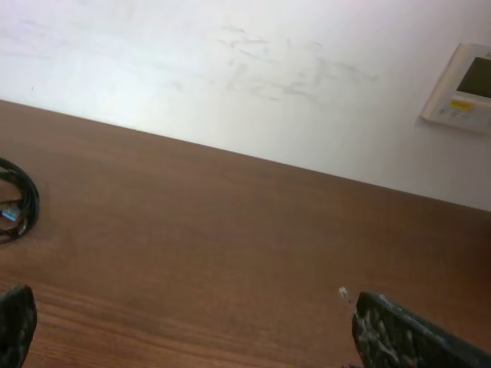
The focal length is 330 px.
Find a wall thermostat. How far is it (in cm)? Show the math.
Location: (483, 78)
Edge pixels: (467, 128), (485, 46)
Apparent size = sqrt((485 - 467)^2 + (128 - 46)^2) = 84 px
Real size: about 12.9 cm
Distance from the camera = focal length * real size / apparent size = 330 * 12.9 / 84 = 50.7 cm
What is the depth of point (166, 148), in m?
0.583
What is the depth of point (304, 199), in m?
0.523
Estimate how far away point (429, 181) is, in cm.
62.3
